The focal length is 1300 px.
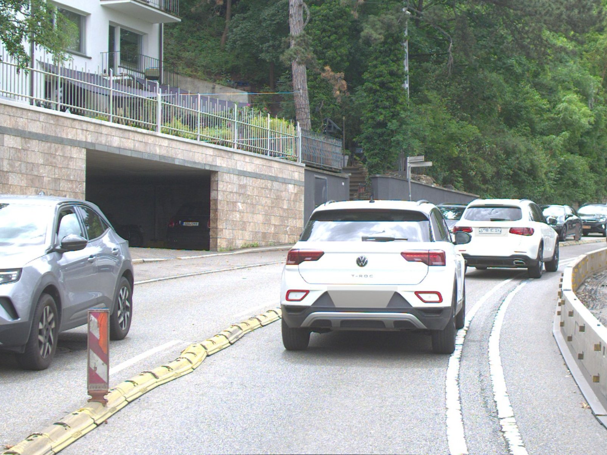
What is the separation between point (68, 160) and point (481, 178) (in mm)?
30731

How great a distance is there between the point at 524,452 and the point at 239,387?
130 inches

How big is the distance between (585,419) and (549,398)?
96 cm

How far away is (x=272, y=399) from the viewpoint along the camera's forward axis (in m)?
10.2

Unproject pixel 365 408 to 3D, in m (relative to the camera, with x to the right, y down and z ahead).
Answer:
(0.47, 1.36, 9.84)

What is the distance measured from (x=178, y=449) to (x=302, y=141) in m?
32.0

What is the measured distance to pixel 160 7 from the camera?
4993cm

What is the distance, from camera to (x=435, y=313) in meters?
12.2

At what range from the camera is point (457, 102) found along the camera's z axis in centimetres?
5159

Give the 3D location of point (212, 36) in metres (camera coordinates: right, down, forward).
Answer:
(-4.19, -8.69, 59.62)

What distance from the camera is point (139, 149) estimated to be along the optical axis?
101 feet

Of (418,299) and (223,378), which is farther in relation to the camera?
(418,299)

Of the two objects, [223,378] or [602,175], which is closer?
[223,378]

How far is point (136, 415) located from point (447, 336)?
4013mm

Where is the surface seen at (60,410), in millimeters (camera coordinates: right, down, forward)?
(-1769, 1327, 9482)

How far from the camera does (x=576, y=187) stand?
67.7 m

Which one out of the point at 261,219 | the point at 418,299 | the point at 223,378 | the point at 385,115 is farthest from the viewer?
the point at 385,115

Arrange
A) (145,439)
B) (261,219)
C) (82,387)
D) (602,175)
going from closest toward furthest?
(145,439)
(82,387)
(261,219)
(602,175)

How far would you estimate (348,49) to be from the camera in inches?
1945

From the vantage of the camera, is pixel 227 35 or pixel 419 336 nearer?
pixel 419 336

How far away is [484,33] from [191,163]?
2209 cm

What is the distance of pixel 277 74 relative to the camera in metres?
56.9

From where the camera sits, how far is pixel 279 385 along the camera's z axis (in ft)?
36.3
